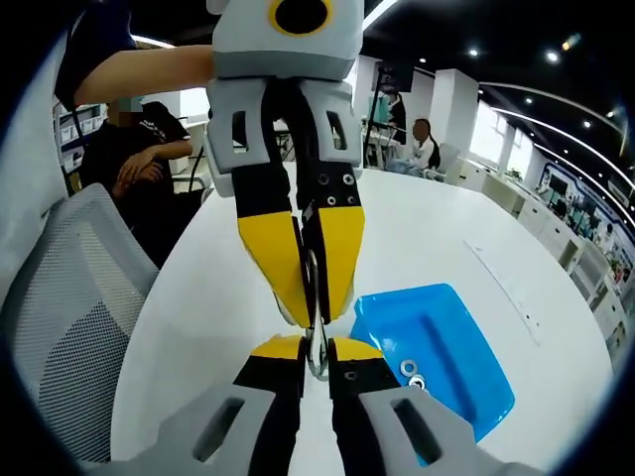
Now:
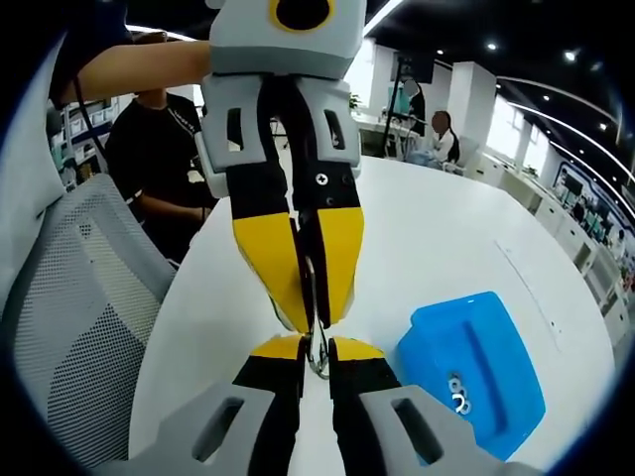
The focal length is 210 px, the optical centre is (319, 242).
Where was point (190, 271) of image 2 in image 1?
[173, 273]
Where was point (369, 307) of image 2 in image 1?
hidden
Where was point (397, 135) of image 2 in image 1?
[377, 144]
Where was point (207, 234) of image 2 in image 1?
[189, 240]
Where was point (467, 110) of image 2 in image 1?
[449, 117]
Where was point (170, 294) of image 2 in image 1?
[154, 290]
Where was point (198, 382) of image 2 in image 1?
[176, 363]
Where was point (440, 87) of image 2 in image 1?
[420, 95]
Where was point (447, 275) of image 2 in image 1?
[408, 272]
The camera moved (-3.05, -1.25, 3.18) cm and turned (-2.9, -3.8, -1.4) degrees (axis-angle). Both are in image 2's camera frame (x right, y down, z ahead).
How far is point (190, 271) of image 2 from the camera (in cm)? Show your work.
Match in image 1: (173, 273)
Lens distortion: too large to triangulate
Estimated depth ~ 22.3 cm
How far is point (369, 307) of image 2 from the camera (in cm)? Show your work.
Match in image 1: hidden, so can't triangulate
Estimated depth ~ 21.2 cm
